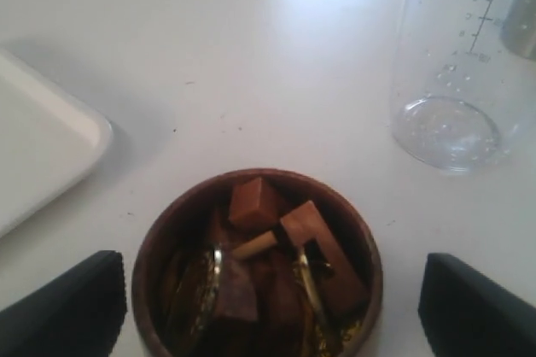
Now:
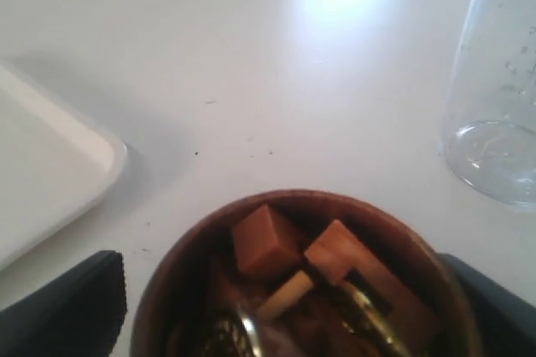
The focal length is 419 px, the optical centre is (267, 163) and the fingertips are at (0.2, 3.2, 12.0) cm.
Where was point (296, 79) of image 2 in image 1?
[269, 63]
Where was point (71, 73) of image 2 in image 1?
[60, 56]
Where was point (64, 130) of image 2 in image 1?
[55, 110]
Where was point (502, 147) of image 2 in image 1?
[441, 120]
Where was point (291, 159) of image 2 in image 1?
[259, 135]
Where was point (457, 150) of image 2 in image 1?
[402, 125]
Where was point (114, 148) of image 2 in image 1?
[100, 126]
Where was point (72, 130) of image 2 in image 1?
[63, 110]
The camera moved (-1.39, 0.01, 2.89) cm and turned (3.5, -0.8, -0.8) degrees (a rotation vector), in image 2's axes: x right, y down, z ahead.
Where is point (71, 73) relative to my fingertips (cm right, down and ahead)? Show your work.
Same point in image 1: (60, 56)
Lens distortion: small
With the camera's turn undone = (60, 56) rotated by (-3.5, 0.8, 0.8) degrees = (71, 81)
Disparity in y = 81 - 73 = 8 px, too small to triangulate
Depth ≈ 26.5 cm
Right of the camera ≈ -12.2 cm
Down from the camera ≈ -5.6 cm
From the fingertips = (right, down, depth) - fingertips = (-12.2, -5.6, 26.5) - (0.2, 3.2, 12.0) = (-12.4, -8.8, 14.5) cm
Between the fingers? no
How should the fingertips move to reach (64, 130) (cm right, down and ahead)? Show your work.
Same point in image 1: (55, 110)
Lens distortion: small
With the camera's turn undone = (55, 110) rotated by (-3.5, 0.8, 0.8) degrees = (64, 133)
Disparity in y = 133 - 130 = 3 px, too small to triangulate
Depth ≈ 21.6 cm
Right of the camera ≈ -10.3 cm
Down from the camera ≈ -1.7 cm
From the fingertips = (right, down, depth) - fingertips = (-10.3, -1.7, 21.6) - (0.2, 3.2, 12.0) = (-10.5, -4.9, 9.6) cm
Between the fingers? no
